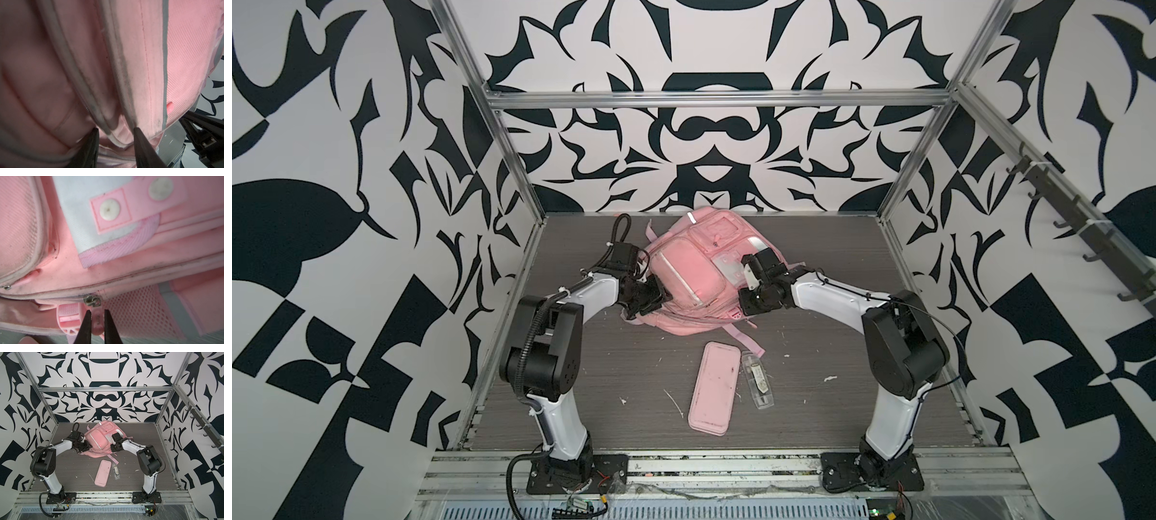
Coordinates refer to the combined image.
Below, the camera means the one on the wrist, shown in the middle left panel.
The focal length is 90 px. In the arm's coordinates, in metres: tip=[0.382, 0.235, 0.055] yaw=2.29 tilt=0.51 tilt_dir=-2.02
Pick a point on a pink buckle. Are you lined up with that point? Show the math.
Pink buckle: at (69, 318)
Going straight down, the gripper lands at: (97, 314)
Error right in the picture: about -0.028 m
Error up in the picture: about -0.005 m
Picture right, in the arm's axes = (cos(yaw), sin(yaw)) = (cos(2.29), sin(2.29)) = (-0.659, 0.752)
Picture up, in the arm's axes = (-sin(yaw), cos(yaw)) = (-0.752, -0.659)
Move = error right * picture right + error up * picture up = -0.028 * (-0.659, 0.752) + (-0.005) * (-0.752, -0.659) = (0.022, -0.018) m
Goal = tip + move = (0.382, 0.235) + (0.022, -0.018) = (0.404, 0.217) m
Distance to move = sqrt(0.022^2 + (-0.018)^2) = 0.028 m
Lined up (within 0.02 m)? 0.028 >= 0.02, so no
